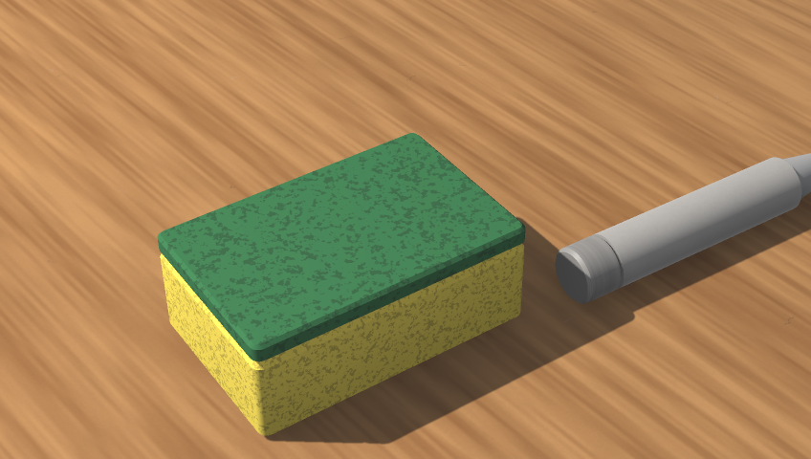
1. distance from camera to the marker located at column 682, row 228? Measure in inches.
16.6 in
2. Please give distance of the sponge located at column 340, row 279 from the spot at column 518, row 267. Measure in inches.
2.1 in
3. Find the depth of the sponge located at column 340, row 279. Measure in inches.
14.8 in
4. Is distance camera to the spot at column 636, row 249 smaller than 40 in? Reply YES or NO.
YES
5. Determine the distance from the spot at column 474, row 164 to the marker located at column 682, row 228. Measure in inches.
3.1 in
6. Work out how far the spot at column 474, row 164 is from the camera's viewpoint. Measure in inches.
18.5 in
7. At what distance from the camera does the spot at column 518, row 267 appear? Measure in inches.
15.7 in
8. camera to the spot at column 433, row 171 distance pls
Measure in inches.
16.2 in
